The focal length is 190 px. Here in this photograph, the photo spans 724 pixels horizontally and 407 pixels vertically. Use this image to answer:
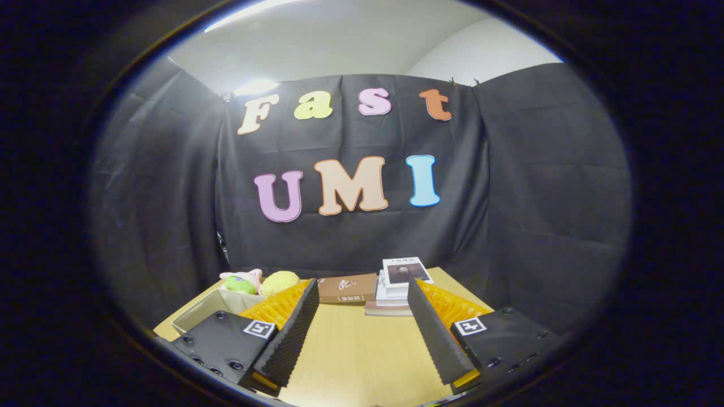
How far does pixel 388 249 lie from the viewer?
995 mm

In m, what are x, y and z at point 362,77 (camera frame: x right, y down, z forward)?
(-0.022, -1.030, 0.941)

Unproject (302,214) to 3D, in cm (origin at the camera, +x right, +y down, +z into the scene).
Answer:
(-34.7, 2.4, 98.0)

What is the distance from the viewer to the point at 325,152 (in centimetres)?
95.9

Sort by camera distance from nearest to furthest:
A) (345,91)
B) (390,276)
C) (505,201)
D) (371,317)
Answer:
(371,317) → (390,276) → (505,201) → (345,91)

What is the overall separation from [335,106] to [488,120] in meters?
0.947

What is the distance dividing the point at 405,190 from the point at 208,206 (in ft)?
3.867

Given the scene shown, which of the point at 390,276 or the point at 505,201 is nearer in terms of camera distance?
the point at 390,276

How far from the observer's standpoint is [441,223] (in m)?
0.943

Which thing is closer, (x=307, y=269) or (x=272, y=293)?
(x=272, y=293)

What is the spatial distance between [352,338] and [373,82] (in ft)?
4.902

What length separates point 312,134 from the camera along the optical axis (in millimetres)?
957

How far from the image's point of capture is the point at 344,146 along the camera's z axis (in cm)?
96.0

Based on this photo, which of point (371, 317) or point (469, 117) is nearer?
point (371, 317)

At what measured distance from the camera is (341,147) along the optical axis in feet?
3.149

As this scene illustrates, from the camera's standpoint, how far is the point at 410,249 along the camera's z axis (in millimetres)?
972

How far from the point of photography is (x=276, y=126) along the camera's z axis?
956 millimetres

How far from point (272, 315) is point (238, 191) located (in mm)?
1165

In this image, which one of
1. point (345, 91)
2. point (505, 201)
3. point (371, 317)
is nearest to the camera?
point (371, 317)

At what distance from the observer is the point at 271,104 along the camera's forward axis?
951mm

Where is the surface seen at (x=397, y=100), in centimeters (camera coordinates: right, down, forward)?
(19.1, -77.5, 93.6)

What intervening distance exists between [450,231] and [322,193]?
2.423 ft

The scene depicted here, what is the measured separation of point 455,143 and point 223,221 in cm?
151.4
